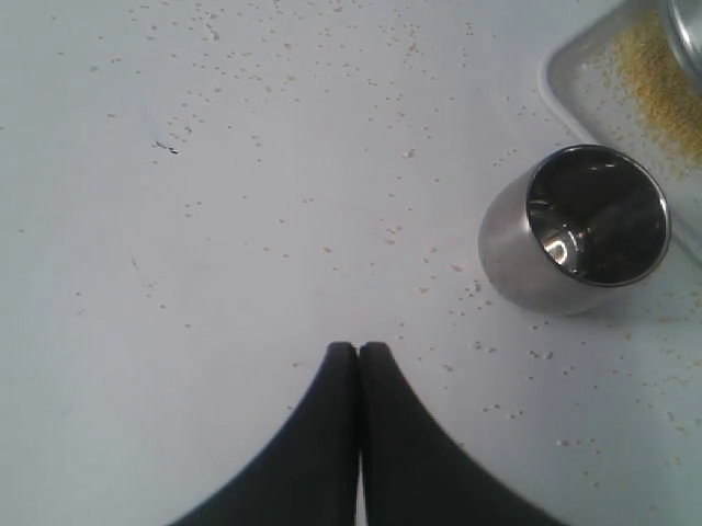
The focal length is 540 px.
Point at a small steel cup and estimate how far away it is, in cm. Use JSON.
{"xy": [576, 230], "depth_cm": 30.7}
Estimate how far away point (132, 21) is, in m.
0.348
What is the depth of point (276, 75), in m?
0.346
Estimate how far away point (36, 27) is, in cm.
34.1
